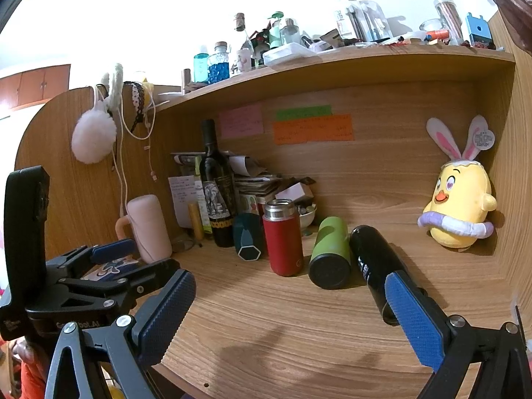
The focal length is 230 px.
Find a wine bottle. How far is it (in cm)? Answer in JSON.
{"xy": [215, 171], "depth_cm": 47.7}
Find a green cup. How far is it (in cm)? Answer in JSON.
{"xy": [329, 271], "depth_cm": 33.0}
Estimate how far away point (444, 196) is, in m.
0.362
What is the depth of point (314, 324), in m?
0.272
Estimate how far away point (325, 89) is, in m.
0.490
